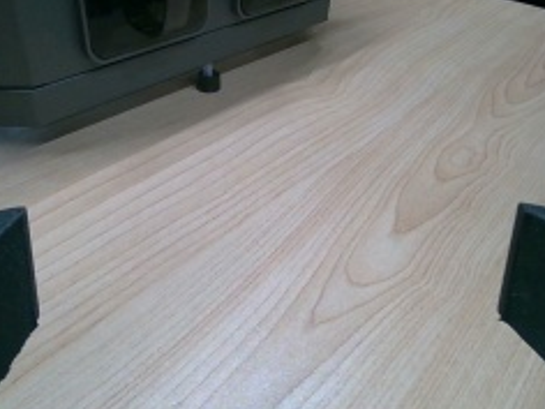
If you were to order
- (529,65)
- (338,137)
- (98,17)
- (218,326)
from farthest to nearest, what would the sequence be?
1. (529,65)
2. (338,137)
3. (98,17)
4. (218,326)

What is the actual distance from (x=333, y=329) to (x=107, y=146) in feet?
0.53

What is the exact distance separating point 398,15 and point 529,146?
261 millimetres

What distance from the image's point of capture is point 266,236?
235 millimetres

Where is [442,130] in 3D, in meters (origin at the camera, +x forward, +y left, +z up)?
(0.344, -0.110, 0.049)

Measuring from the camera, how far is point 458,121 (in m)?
0.36

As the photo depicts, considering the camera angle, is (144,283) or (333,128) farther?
(333,128)

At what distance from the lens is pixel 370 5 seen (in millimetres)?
559

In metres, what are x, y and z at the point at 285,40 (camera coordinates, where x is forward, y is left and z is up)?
(0.445, -0.010, 0.145)

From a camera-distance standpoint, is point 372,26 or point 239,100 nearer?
point 239,100

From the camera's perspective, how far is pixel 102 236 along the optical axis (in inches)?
8.60

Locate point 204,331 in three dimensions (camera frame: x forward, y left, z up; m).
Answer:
(0.187, 0.026, -0.048)

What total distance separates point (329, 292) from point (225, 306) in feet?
0.15

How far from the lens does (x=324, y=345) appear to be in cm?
19.1

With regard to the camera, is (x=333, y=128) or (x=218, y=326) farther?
(x=333, y=128)

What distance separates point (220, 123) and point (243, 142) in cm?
2.4

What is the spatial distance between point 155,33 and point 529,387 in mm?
232

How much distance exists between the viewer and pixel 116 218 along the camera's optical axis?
23.0 centimetres

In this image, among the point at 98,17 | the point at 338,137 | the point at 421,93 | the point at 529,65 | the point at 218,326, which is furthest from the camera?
the point at 529,65

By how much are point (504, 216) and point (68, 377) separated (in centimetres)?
22.6

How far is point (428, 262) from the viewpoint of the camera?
238 millimetres

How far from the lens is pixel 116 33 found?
0.843ft

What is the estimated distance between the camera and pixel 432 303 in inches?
8.57
